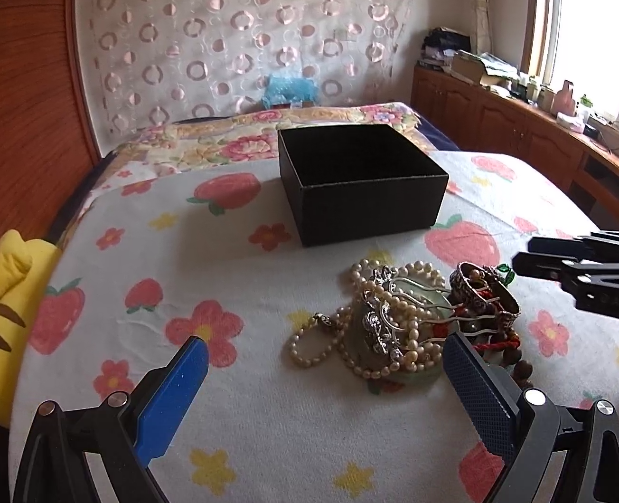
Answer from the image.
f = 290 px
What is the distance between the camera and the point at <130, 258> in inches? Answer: 9.2 inches
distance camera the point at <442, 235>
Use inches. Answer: 9.9 inches
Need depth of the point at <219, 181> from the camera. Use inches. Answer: 12.9 inches
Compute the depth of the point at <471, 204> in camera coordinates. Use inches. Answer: 11.4 inches
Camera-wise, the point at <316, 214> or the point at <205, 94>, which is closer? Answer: the point at <316, 214>
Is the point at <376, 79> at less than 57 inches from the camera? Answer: no
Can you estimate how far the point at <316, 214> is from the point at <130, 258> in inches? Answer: 6.9 inches
